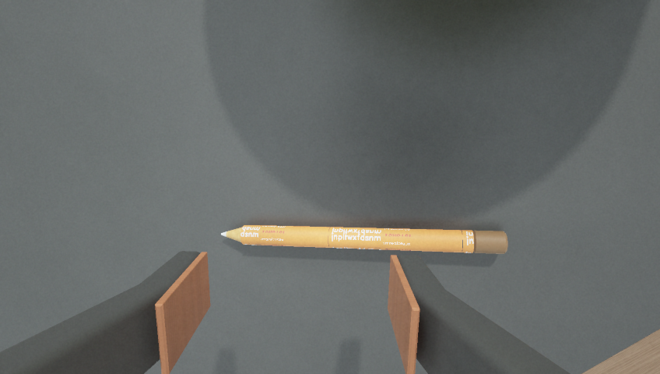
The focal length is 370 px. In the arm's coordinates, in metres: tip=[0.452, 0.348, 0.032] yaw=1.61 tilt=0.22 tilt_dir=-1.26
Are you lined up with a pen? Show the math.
Pen: pixel (373, 238)
Going straight down, the gripper lands at: (340, 211)
Error right in the image ≈ 0.020 m
Error up in the image ≈ -0.010 m
Image right, in the arm's axes = (cos(yaw), sin(yaw)) = (cos(1.61), sin(1.61)) = (-0.039, 0.999)
Image up, in the arm's axes = (-sin(yaw), cos(yaw)) = (-0.999, -0.039)
Move = error right · image right + error up · image up = 0.020 · (-0.039, 0.999) + (-0.010) · (-0.999, -0.039) = (0.009, 0.020) m
Goal = tip + move = (0.452, 0.348) + (0.009, 0.020) = (0.461, 0.368) m
Length of the move = √(0.009² + 0.020²) = 0.022 m
Lined up (within 0.02 m)? 0.022 ≥ 0.02, so no
